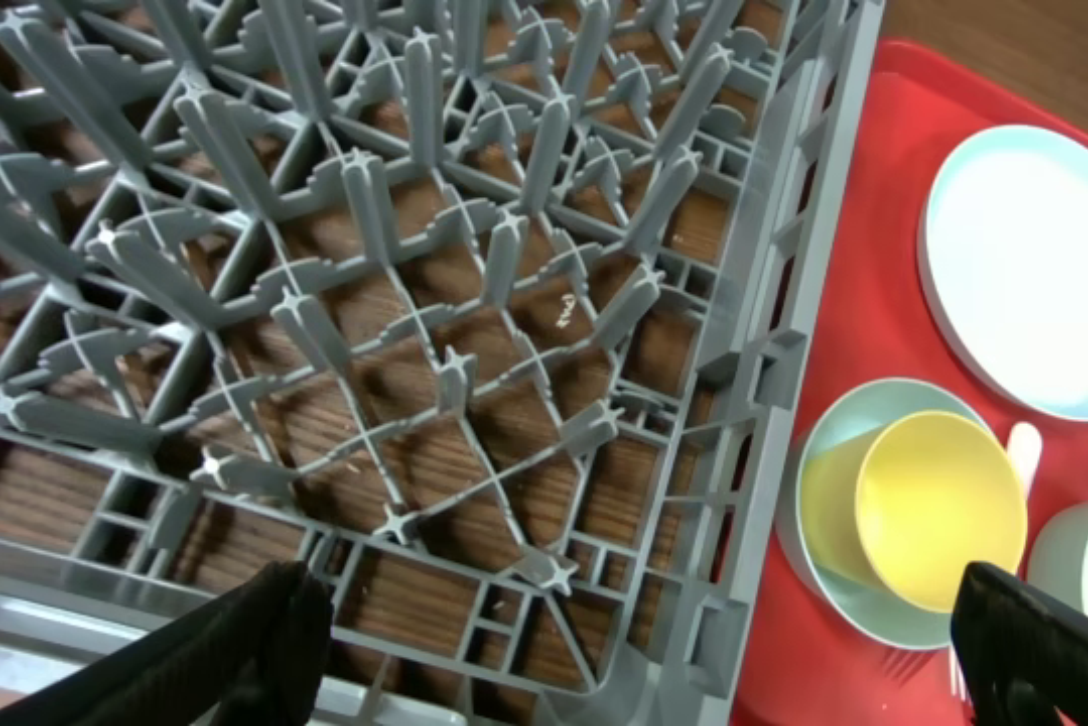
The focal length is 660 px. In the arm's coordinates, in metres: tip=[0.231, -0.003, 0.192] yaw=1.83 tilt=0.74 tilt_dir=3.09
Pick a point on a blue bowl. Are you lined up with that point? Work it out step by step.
Blue bowl: at (821, 428)
Where the gripper would land if it went straight down: (519, 551)
Gap right in the image ≈ 0.129 m
Gap up in the image ≈ 0.054 m
Image right, in the arm's axes = (cos(yaw), sin(yaw)) = (cos(1.83), sin(1.83)) = (-0.256, 0.967)
Image up, in the arm's axes = (-sin(yaw), cos(yaw)) = (-0.967, -0.256)
Move = gap right * image right + gap up * image up = 0.129 * (-0.256, 0.967) + 0.054 * (-0.967, -0.256) = (-0.085, 0.111) m
Goal = tip + move = (0.231, -0.003) + (-0.085, 0.111) = (0.146, 0.108) m
Length of the move = sqrt((-0.085)^2 + 0.111^2) = 0.140 m
Lined up (within 0.02 m)? 0.140 >= 0.02, so no
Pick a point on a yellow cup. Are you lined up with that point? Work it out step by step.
Yellow cup: at (939, 511)
Where the gripper would land if it went straight down: (519, 551)
Gap right in the image ≈ 0.161 m
Gap up in the image ≈ 0.016 m
Image right, in the arm's axes = (cos(yaw), sin(yaw)) = (cos(1.83), sin(1.83)) = (-0.256, 0.967)
Image up, in the arm's axes = (-sin(yaw), cos(yaw)) = (-0.967, -0.256)
Move = gap right * image right + gap up * image up = 0.161 * (-0.256, 0.967) + 0.016 * (-0.967, -0.256) = (-0.057, 0.152) m
Goal = tip + move = (0.231, -0.003) + (-0.057, 0.152) = (0.174, 0.149) m
Length of the move = sqrt((-0.057)^2 + 0.152^2) = 0.162 m
Lined up (within 0.02 m)? 0.162 >= 0.02, so no
